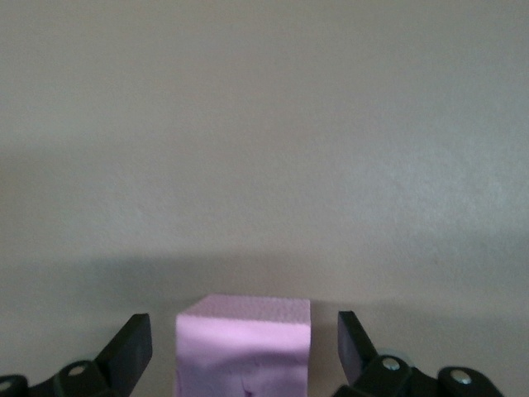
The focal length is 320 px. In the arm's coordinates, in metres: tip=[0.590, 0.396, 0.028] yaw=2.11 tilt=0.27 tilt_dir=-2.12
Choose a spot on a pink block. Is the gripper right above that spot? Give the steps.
Pink block: pixel (242, 347)
Going straight down, the gripper lands at: (245, 316)
Gap right in the picture ≈ 0.005 m
Gap up in the picture ≈ -0.004 m
Picture right, in the arm's axes = (cos(yaw), sin(yaw)) = (cos(2.11), sin(2.11)) = (-0.513, 0.858)
Picture up, in the arm's axes = (-sin(yaw), cos(yaw)) = (-0.858, -0.513)
Move = gap right × picture right + gap up × picture up = 0.005 × (-0.513, 0.858) + (-0.004) × (-0.858, -0.513) = (0.001, 0.006) m
New position = tip + move = (0.590, 0.396) + (0.001, 0.006) = (0.591, 0.402) m
Distance to move = √(0.001² + 0.006²) = 0.006 m
Lined up (within 0.02 m)? 0.006 < 0.02, so yes
